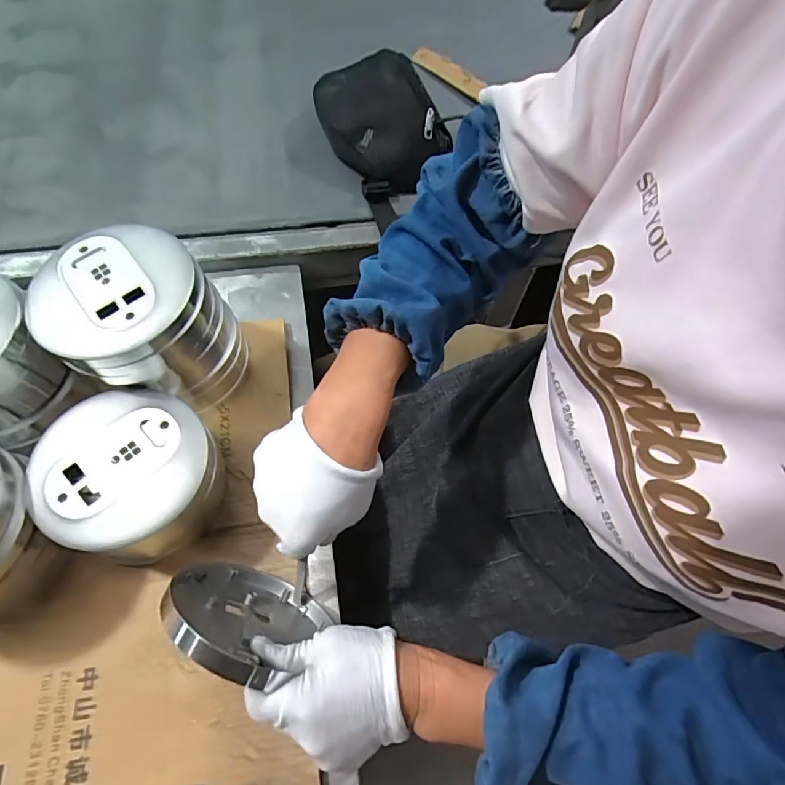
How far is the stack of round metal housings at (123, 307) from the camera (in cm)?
42.2
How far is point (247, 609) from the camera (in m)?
0.339
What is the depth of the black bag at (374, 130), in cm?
57.3
